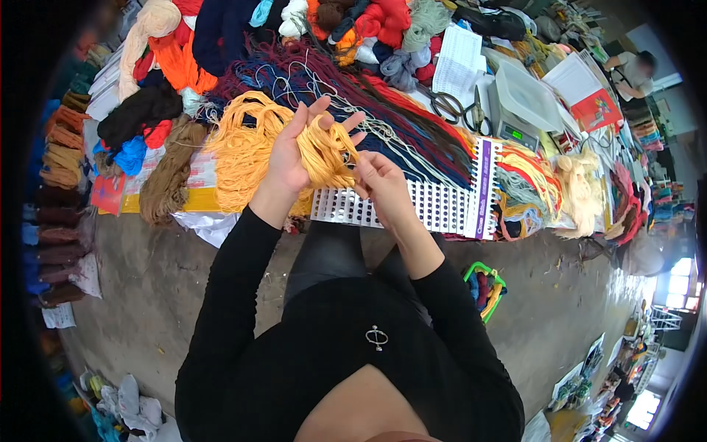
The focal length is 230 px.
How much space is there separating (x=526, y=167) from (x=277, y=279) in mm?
1181

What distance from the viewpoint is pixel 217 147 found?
0.459 m

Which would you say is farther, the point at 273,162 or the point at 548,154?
the point at 548,154

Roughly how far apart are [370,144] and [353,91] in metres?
0.149

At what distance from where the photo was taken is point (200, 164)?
1.510ft

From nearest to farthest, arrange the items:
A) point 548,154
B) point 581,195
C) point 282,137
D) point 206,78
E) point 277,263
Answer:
point 282,137 → point 206,78 → point 581,195 → point 548,154 → point 277,263

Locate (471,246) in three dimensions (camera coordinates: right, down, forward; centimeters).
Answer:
(60.7, 9.6, 125.2)

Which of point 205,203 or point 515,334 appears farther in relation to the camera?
point 515,334

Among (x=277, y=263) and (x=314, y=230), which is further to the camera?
(x=277, y=263)

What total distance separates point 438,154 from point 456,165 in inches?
1.99

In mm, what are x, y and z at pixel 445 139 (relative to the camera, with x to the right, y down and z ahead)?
(173, -206, 461)

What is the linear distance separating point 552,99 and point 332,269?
982 mm

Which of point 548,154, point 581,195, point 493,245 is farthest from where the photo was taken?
point 493,245

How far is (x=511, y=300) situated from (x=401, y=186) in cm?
157.4

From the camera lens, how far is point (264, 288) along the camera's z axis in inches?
42.89

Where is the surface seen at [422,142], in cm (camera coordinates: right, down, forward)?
(11.7, -19.4, 46.1)

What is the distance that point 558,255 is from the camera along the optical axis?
1.536 metres

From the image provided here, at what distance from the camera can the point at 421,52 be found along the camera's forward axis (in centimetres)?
43.3

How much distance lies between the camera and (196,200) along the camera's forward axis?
0.459 meters

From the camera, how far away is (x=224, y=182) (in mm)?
432

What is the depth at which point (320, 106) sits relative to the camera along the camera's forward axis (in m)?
0.247

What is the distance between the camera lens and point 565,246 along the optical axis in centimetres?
155.5

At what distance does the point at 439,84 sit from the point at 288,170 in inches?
21.49
